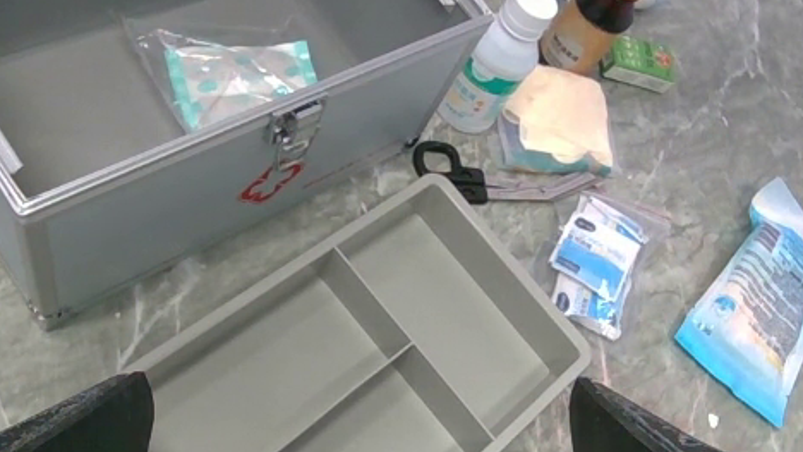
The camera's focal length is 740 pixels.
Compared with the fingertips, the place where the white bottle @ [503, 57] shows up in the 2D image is higher.
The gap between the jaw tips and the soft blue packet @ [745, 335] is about 43.3 cm.
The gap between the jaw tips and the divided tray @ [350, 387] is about 25.6 cm.
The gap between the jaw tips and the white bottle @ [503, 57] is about 35.0 cm.
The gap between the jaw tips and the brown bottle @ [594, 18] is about 43.2 cm.
